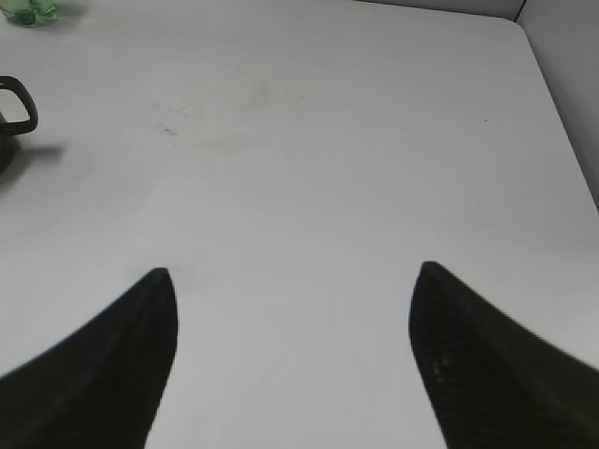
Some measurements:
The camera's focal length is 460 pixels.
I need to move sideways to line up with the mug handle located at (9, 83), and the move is 22.1 centimetres to the left.
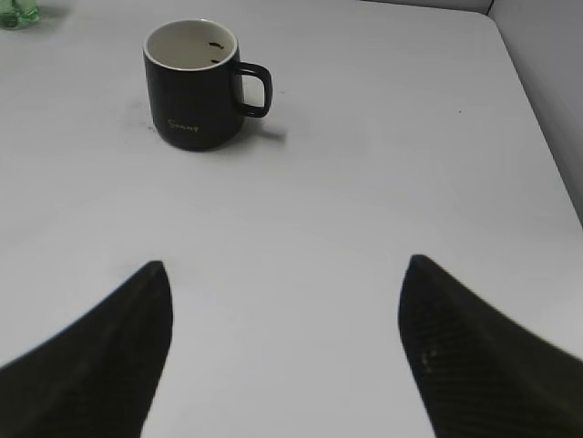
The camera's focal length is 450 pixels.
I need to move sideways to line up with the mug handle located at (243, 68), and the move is 3.3 centimetres to the left.
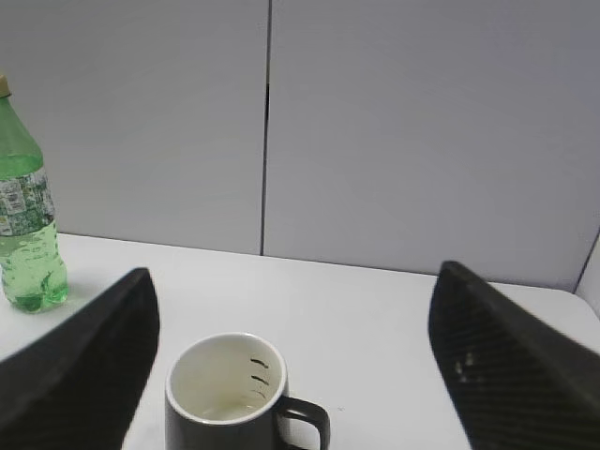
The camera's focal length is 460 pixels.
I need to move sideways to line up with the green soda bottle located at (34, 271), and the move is 25.9 centimetres to the left.
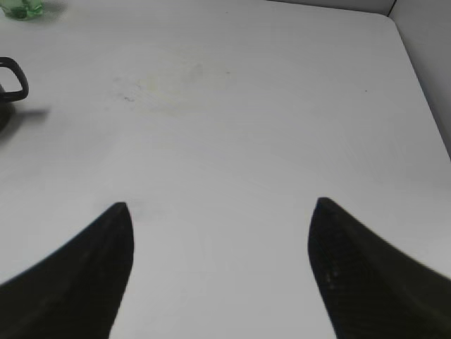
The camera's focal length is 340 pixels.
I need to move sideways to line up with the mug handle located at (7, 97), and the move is 23.0 centimetres to the left.
